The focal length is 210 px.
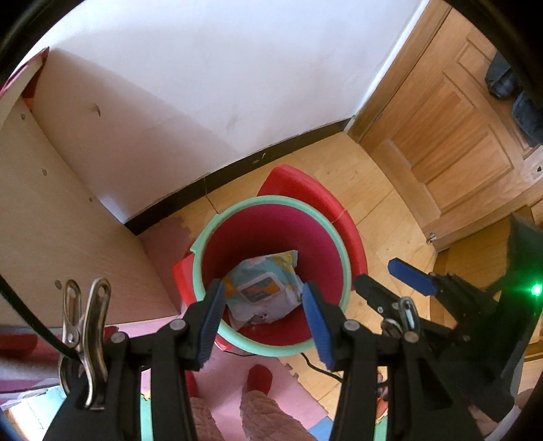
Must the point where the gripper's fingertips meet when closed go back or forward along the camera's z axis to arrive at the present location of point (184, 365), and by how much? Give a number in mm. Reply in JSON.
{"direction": "back", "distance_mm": 67}

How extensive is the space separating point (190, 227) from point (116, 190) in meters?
0.35

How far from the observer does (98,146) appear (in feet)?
1.10

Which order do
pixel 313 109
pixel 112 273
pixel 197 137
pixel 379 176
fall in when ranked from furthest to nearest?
pixel 379 176, pixel 313 109, pixel 197 137, pixel 112 273

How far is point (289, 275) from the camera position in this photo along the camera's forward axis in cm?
41.3

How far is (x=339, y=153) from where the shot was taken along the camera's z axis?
3.571 ft

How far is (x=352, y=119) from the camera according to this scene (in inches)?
42.68

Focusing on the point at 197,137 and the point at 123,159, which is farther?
the point at 197,137

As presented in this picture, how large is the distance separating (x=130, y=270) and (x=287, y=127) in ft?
2.56

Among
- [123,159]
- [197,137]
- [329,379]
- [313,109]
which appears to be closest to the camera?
[123,159]

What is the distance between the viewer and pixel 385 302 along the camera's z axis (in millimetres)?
124

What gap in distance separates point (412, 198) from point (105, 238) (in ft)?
4.72

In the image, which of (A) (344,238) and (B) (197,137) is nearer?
(A) (344,238)

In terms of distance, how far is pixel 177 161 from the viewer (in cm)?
58.5

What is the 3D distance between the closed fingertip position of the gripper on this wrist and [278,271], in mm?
295

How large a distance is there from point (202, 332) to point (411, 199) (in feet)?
4.45

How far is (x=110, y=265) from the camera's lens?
0.34 m

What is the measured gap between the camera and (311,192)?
1.220 feet

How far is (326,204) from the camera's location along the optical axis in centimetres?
36.4

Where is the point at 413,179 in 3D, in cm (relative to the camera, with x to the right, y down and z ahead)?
(87.7, -30.6, 95.1)

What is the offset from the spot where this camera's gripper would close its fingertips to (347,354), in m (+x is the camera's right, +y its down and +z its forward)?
(0.031, 0.010, -0.069)

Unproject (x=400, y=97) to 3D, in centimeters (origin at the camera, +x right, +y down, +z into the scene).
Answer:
(71.9, -70.0, 72.9)

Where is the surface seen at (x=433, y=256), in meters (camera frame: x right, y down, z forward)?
(1.103, 0.158, 1.000)

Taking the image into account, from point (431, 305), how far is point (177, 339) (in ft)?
4.45

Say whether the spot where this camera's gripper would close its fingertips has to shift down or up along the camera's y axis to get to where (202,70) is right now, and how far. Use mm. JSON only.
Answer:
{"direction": "up", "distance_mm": 403}

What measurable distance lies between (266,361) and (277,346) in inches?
21.33

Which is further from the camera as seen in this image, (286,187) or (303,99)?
(303,99)
